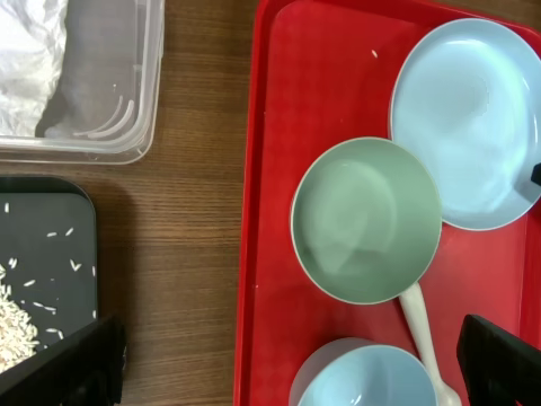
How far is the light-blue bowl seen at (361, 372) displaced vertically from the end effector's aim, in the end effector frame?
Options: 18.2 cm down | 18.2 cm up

18.2 cm down

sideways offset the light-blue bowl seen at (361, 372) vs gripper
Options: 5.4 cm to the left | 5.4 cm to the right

5.4 cm to the right

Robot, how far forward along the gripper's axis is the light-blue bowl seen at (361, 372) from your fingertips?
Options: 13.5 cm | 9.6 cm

13.5 cm

